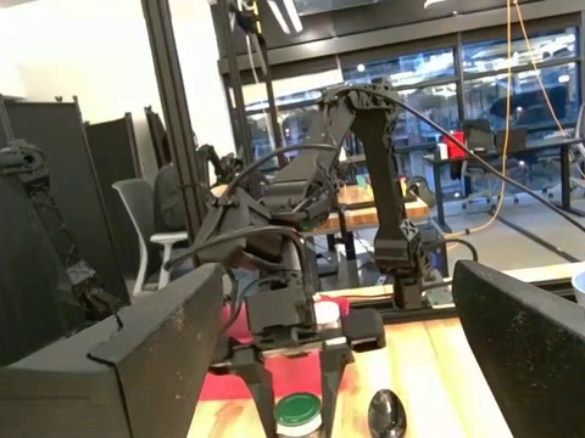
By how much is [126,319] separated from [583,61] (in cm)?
545.7

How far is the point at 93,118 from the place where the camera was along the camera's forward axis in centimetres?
380.2

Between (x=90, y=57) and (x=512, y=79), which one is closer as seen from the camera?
(x=90, y=57)

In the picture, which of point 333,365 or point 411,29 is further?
point 411,29

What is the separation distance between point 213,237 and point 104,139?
3.629 metres

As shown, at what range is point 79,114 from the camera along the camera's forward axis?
11.364 feet

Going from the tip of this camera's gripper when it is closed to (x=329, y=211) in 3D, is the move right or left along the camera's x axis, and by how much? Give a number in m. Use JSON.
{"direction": "right", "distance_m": 0.028}

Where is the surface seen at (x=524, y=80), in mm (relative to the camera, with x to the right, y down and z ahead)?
(2553, -1520, 4219)

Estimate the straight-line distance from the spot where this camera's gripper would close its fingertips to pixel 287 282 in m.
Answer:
0.299

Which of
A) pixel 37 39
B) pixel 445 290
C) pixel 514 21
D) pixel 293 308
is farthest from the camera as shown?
pixel 514 21

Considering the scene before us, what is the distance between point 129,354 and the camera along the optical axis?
6.3 cm

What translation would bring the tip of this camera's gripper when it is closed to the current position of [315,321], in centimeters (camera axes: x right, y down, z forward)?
(0.7, 8.2, 27.8)

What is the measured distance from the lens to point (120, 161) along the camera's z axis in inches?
140.39

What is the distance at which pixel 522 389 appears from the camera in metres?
0.080

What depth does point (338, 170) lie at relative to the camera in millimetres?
543

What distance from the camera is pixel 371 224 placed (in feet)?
5.663

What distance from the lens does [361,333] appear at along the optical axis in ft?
1.204

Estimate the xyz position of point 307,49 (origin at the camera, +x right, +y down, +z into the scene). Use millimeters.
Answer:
(168, -1825, 4247)

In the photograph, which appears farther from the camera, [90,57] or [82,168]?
[90,57]

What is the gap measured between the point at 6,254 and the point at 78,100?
5.693 feet

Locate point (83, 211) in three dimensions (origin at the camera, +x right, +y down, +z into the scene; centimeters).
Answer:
(-169.6, -6.5, 329.8)

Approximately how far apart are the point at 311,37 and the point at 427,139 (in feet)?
5.539

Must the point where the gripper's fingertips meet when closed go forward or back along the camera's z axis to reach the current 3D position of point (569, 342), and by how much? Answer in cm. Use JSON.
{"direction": "back", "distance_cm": 4.0}

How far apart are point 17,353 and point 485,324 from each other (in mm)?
3214

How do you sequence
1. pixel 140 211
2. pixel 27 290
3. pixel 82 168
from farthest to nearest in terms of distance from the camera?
pixel 82 168 > pixel 27 290 > pixel 140 211

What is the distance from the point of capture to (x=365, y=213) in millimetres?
1732

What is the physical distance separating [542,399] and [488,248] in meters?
3.753
